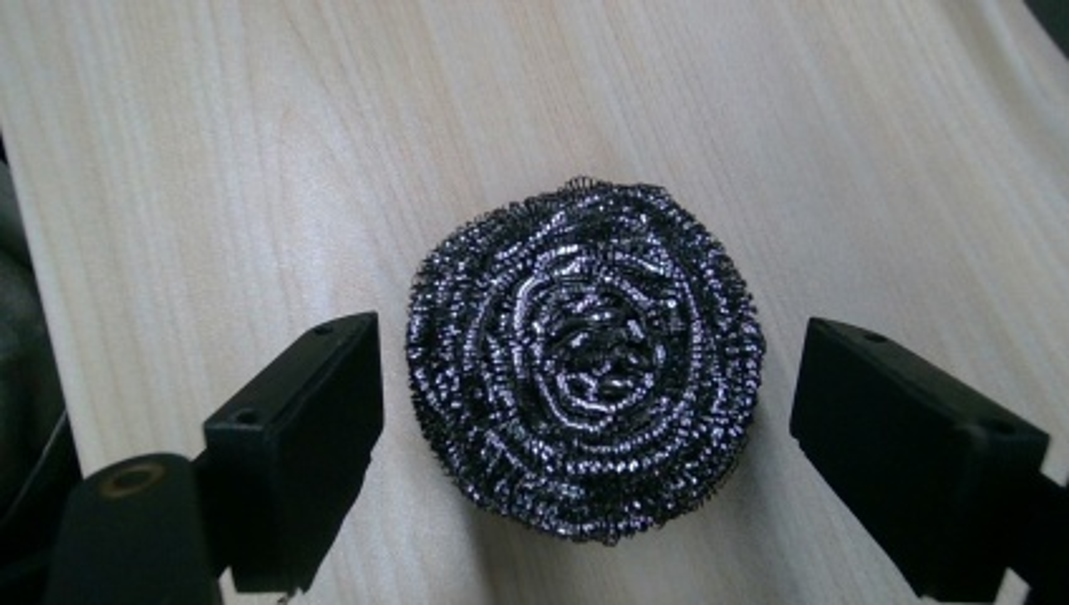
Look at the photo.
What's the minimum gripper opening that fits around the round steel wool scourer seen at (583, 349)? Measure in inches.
roughly 2.2in

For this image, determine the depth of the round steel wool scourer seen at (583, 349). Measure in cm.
roughly 8.1cm

